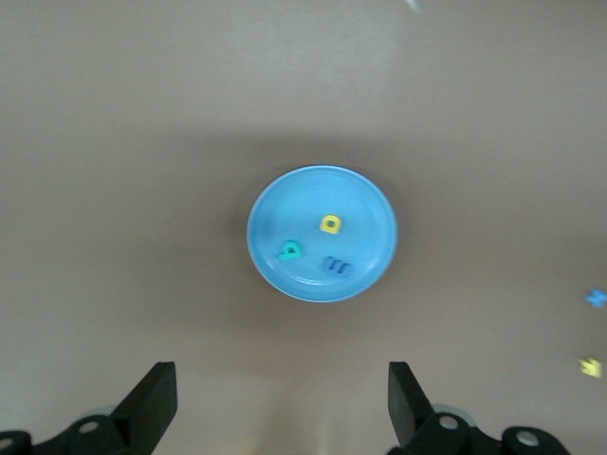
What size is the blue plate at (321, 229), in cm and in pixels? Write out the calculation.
Physical size: about 19.9 cm
Opposite edges: (248, 234), (396, 234)
Size in pixels = 396 - 248 = 148 px
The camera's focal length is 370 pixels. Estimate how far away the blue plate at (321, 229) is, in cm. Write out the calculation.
Distance = focal length * physical size / size in pixels = 370 * 19.9 / 148 = 49.7 cm
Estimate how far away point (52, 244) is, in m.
0.519
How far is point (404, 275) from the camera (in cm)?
54.3
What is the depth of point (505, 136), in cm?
47.2
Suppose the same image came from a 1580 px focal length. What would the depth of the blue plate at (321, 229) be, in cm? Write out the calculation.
Distance = focal length * physical size / size in pixels = 1580 * 19.9 / 148 = 212.4 cm
